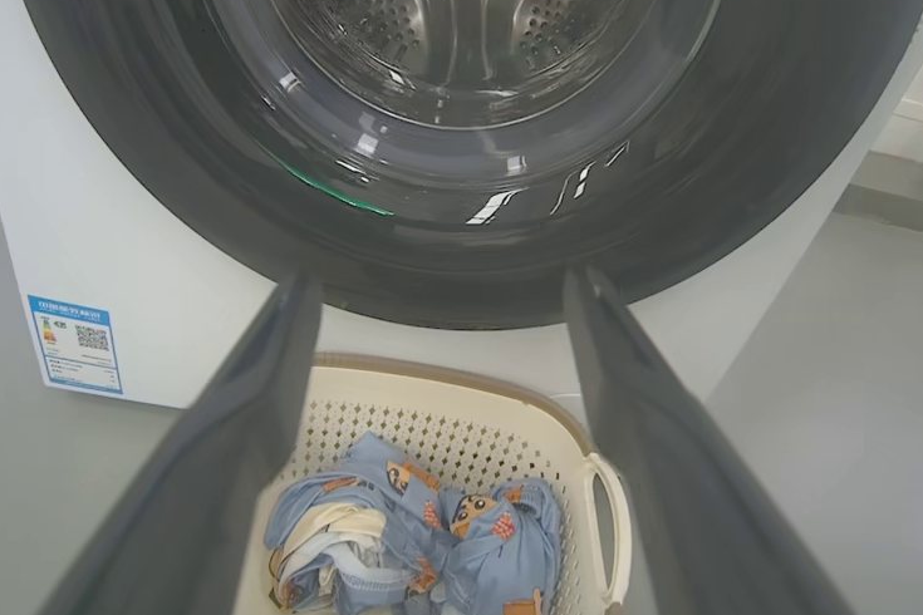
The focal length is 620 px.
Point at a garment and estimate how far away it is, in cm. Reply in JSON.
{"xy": [501, 570], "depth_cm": 44.6}
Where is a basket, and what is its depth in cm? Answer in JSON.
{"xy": [479, 428], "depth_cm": 54.4}
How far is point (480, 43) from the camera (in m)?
0.419
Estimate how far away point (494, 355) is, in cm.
52.2
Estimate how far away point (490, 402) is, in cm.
53.2
